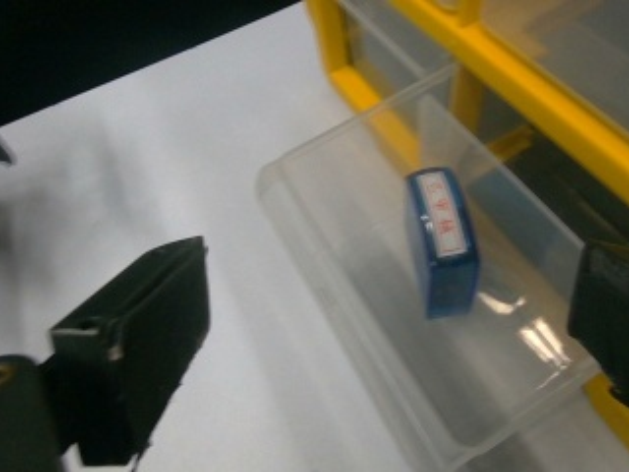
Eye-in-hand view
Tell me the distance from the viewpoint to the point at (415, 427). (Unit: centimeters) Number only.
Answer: 11.1
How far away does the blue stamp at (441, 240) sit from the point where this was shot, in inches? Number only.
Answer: 6.1
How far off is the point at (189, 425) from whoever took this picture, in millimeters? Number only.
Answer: 222
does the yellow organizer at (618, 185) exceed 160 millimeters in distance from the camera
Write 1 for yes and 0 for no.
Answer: 0
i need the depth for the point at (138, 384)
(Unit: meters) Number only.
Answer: 0.068
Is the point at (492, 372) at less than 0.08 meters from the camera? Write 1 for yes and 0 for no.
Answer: 0
